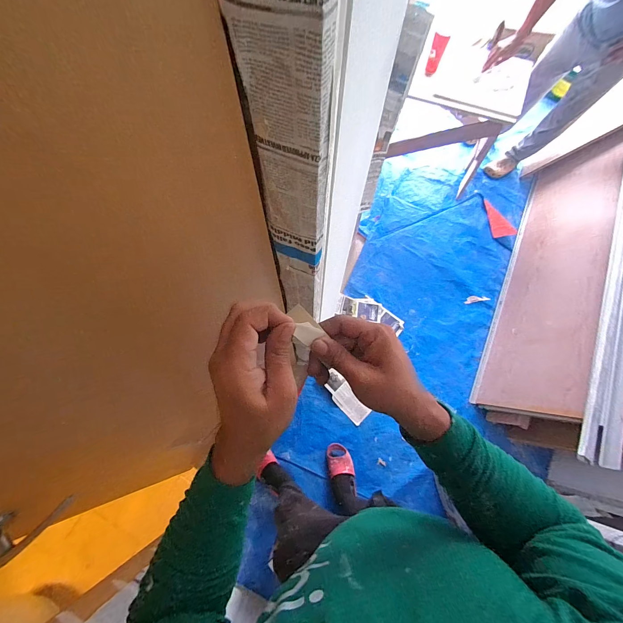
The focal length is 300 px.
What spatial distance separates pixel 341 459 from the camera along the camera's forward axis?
135.6cm

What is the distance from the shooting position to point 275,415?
0.250 meters

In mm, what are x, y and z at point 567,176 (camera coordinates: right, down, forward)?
(1458, -766, 1740)

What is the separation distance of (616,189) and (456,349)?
3.349 ft

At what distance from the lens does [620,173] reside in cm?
148.6

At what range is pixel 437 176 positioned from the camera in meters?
2.016

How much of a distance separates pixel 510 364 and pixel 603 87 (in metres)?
1.429

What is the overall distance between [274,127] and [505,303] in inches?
67.73

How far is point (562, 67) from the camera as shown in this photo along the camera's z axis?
154.6 cm

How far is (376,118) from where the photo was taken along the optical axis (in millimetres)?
510

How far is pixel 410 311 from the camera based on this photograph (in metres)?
1.663

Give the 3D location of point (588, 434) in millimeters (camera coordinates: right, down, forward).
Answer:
(930, 415, 1014)

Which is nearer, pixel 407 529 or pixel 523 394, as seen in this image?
pixel 407 529

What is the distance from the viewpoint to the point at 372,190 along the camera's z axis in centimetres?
83.9

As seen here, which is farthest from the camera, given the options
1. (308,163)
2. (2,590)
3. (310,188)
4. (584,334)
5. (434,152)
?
(434,152)

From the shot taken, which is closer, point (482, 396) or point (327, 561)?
point (327, 561)

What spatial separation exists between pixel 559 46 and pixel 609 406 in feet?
5.763

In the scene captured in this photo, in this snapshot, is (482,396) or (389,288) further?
(389,288)

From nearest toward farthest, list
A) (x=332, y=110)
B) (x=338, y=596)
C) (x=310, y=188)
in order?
(x=338, y=596), (x=332, y=110), (x=310, y=188)

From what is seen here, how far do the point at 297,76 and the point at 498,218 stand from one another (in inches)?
82.25

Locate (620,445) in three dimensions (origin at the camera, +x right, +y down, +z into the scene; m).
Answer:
(0.994, 0.431, 0.971)

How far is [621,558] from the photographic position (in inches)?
10.51

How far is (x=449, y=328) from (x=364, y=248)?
65.7 cm
